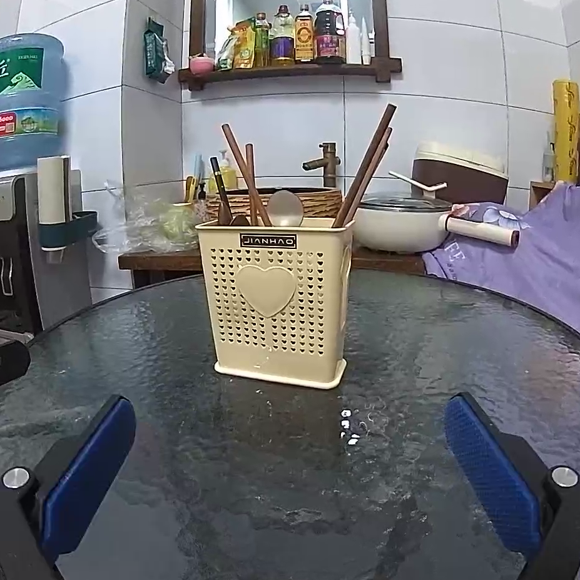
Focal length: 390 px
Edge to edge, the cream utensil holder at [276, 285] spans 133 millimeters.
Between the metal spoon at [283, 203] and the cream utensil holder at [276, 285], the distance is 82 millimeters.
